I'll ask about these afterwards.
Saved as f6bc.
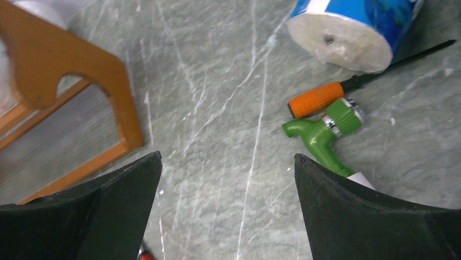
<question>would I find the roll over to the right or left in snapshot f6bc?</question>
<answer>Right.</answer>
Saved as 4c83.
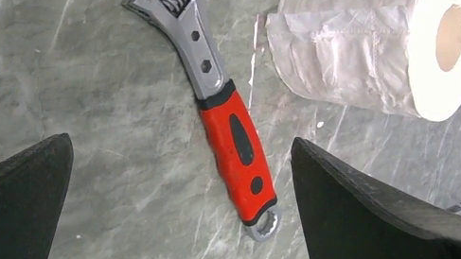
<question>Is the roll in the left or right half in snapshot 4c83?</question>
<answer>Right.</answer>
